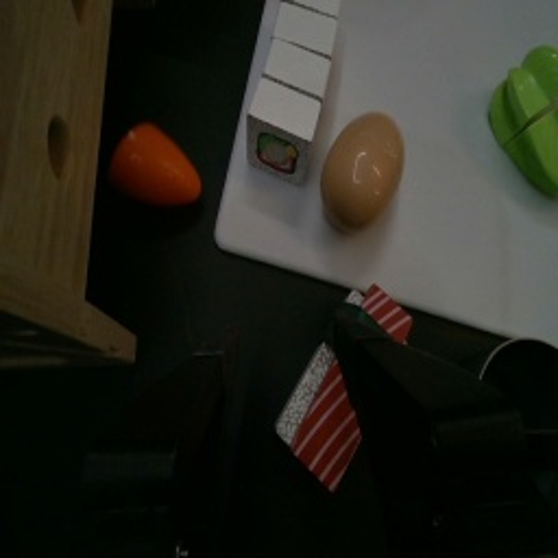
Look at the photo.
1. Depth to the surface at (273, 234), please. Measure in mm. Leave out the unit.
203
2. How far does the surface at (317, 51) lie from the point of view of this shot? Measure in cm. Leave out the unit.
19.0
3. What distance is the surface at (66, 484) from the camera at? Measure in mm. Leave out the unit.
171
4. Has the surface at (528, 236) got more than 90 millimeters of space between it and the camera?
Yes
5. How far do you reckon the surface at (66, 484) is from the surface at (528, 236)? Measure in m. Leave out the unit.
0.290
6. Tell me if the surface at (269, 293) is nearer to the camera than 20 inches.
Yes
